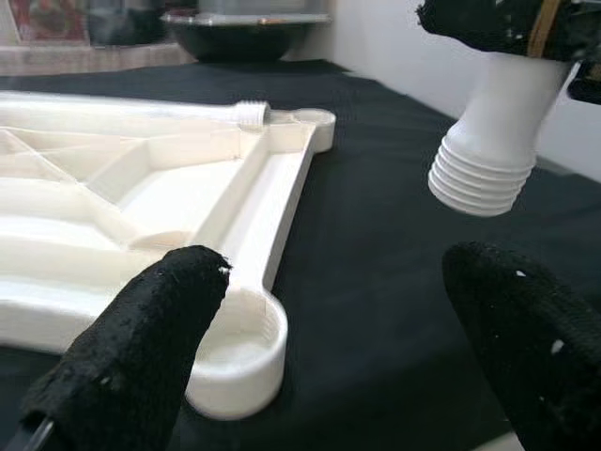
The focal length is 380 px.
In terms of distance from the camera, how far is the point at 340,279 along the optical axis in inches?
10.58

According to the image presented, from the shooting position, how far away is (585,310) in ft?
0.214

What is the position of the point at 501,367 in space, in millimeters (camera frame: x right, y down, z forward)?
(40, 28, 77)

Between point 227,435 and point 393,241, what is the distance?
18.7cm

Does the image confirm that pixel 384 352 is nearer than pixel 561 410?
No

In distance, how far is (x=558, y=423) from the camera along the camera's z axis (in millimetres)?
62

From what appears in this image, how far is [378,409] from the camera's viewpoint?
0.211 meters

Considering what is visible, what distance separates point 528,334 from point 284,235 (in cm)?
22.8

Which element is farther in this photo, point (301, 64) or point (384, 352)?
point (301, 64)

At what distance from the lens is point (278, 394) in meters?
0.201

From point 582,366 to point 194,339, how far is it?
2.79 inches

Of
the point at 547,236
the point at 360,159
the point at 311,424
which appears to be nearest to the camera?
the point at 311,424

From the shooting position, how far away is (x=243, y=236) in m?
0.286

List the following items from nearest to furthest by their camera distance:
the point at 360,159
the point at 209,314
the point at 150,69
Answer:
the point at 209,314, the point at 360,159, the point at 150,69

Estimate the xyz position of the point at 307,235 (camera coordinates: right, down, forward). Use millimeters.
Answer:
(3, 7, 306)

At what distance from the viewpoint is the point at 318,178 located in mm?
387

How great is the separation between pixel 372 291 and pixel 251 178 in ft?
0.522

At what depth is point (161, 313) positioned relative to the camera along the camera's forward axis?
0.069 metres

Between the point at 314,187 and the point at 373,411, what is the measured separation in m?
0.214

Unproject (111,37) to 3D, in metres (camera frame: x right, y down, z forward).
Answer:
(-0.501, -0.493, 0.983)

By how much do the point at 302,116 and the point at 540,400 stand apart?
17.25 inches

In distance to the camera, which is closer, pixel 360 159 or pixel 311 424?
pixel 311 424

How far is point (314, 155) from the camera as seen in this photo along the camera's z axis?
43.2cm
